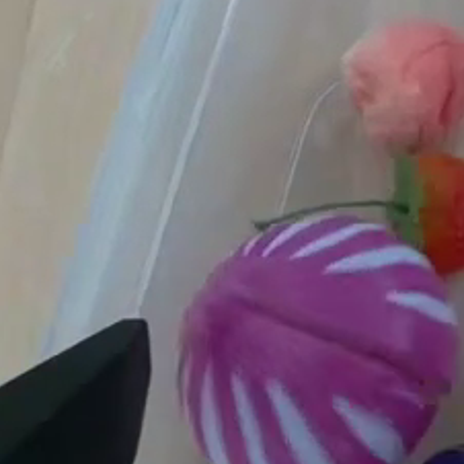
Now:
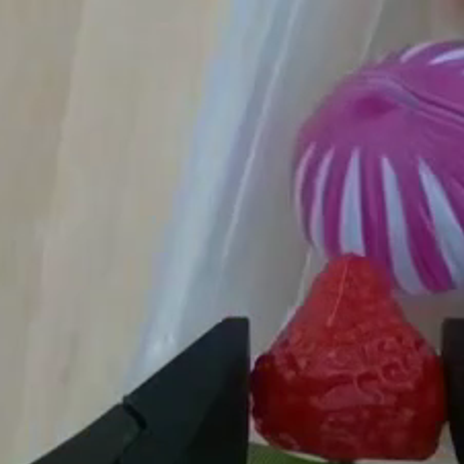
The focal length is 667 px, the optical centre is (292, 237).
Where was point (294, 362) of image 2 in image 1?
moved
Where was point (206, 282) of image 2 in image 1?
hidden
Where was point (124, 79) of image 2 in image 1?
[40, 236]
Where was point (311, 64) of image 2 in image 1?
[229, 218]
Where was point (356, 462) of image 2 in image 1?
moved
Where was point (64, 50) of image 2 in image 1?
out of view
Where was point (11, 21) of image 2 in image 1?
out of view
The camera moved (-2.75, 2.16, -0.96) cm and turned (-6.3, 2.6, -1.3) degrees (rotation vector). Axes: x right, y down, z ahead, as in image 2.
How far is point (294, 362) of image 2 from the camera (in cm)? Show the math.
Match in image 1: it moved, so can't triangulate
Estimated depth ~ 10.2 cm
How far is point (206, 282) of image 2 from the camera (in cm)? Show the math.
Match in image 1: hidden, so can't triangulate
Estimated depth ~ 16.6 cm
